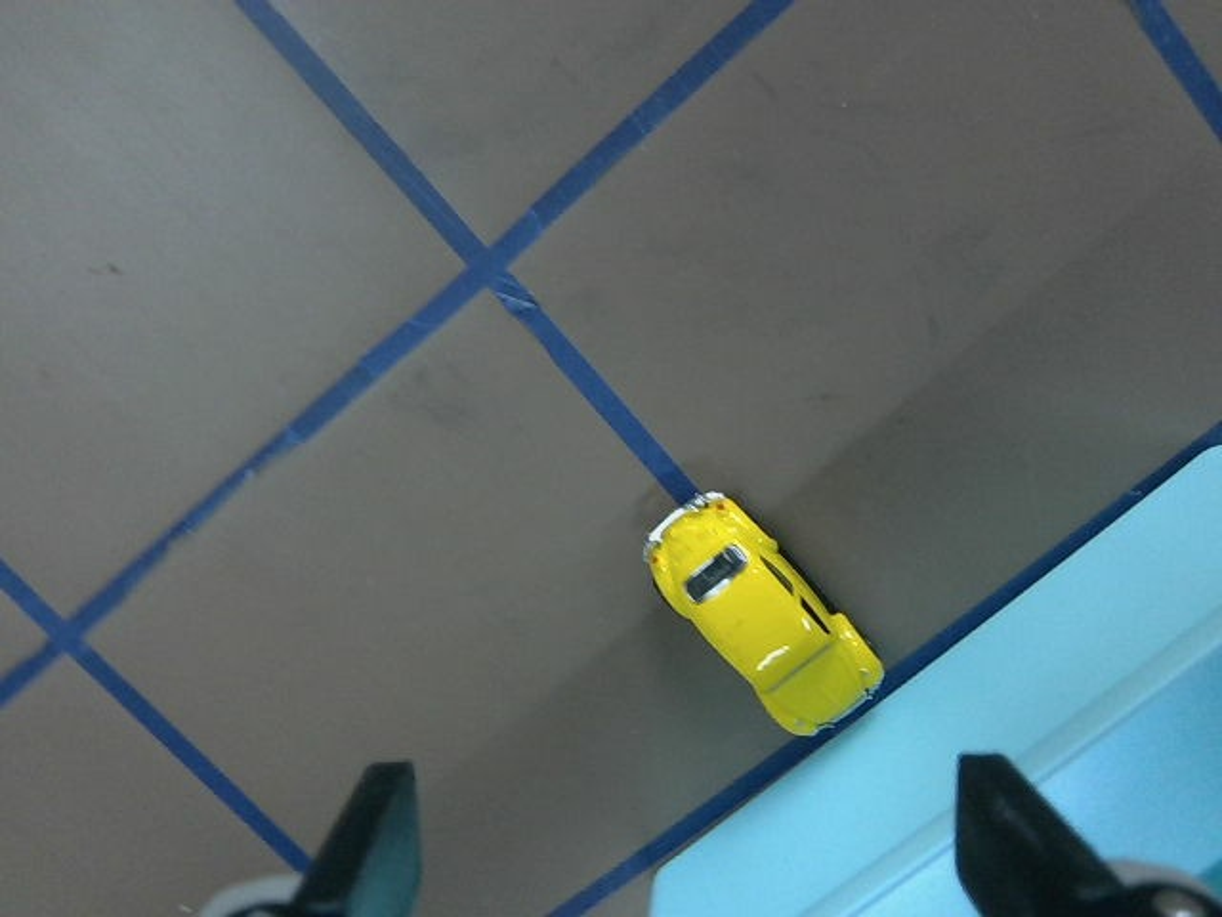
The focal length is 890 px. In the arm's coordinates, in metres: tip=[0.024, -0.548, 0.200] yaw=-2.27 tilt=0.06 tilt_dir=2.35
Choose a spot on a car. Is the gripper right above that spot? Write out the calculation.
Car: at (718, 568)
Spot straight below the gripper: (647, 517)
Error right in the picture ≈ 0.026 m
Error up in the picture ≈ -0.012 m
Picture right, in the arm's axes = (cos(yaw), sin(yaw)) = (cos(-2.27), sin(-2.27)) = (-0.644, -0.765)
Picture up, in the arm's axes = (-sin(yaw), cos(yaw)) = (0.765, -0.644)
Move = error right × picture right + error up × picture up = 0.026 × (-0.644, -0.765) + (-0.012) × (0.765, -0.644) = (-0.026, -0.012) m
Goal = tip + move = (0.024, -0.548) + (-0.026, -0.012) = (-0.002, -0.560) m
Distance to move = √((-0.026)² + (-0.012)²) = 0.029 m
Lined up (within 0.02 m)? 0.029 ≥ 0.02, so no
